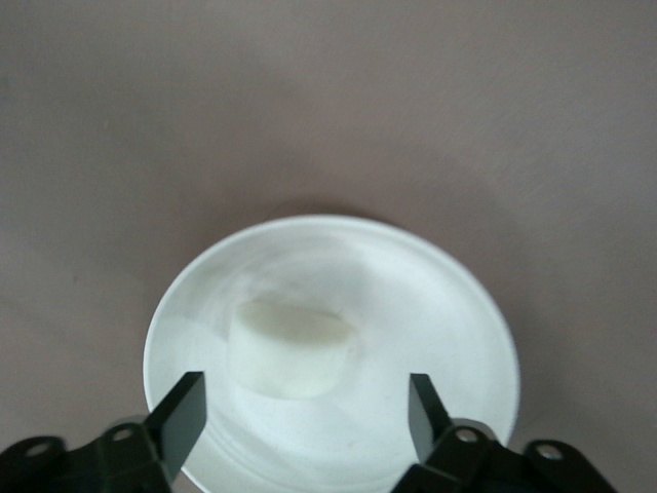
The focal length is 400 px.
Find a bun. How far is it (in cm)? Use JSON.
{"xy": [293, 349], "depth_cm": 20.7}
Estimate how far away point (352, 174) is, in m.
0.195
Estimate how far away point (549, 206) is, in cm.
19.3
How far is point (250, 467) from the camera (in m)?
0.242
